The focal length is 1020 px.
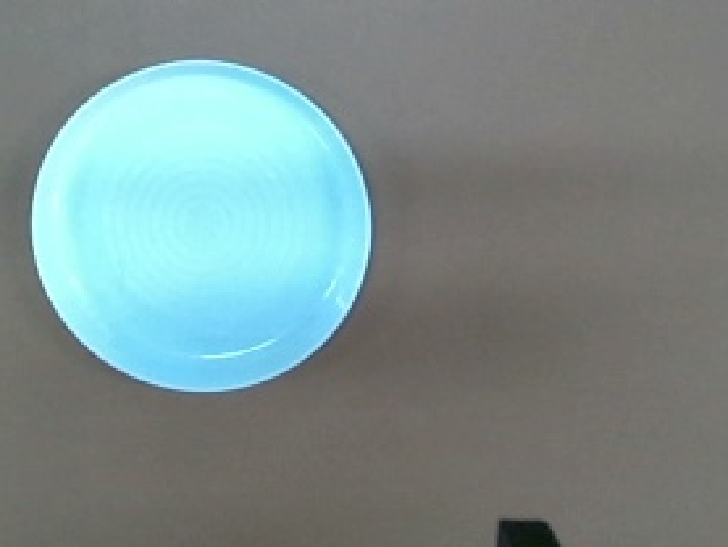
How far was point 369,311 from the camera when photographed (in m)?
0.586

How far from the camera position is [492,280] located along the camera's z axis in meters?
0.585

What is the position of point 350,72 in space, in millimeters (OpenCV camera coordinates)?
(-8, -110, 549)

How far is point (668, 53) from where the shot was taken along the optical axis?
55.7 cm

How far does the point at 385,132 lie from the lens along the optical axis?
55.9 cm

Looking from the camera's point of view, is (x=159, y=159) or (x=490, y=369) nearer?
(x=159, y=159)

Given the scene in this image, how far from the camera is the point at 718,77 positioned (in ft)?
1.843

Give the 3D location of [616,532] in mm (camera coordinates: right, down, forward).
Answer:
(147, 151, 630)

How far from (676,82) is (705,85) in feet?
0.052

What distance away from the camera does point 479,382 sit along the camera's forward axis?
0.600 meters

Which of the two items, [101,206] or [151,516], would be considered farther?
[151,516]

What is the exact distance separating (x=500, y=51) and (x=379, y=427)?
0.225 m

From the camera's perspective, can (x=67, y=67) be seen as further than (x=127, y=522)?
No

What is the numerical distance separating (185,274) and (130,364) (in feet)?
0.195

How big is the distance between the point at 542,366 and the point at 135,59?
0.288 m

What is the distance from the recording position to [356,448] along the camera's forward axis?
60.7cm

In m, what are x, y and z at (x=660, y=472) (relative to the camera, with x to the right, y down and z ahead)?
(0.171, 0.114, 0.621)

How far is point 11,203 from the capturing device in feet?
1.826

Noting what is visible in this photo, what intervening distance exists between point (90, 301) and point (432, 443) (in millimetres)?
213

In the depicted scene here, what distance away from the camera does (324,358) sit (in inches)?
23.30

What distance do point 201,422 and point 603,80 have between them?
0.977ft
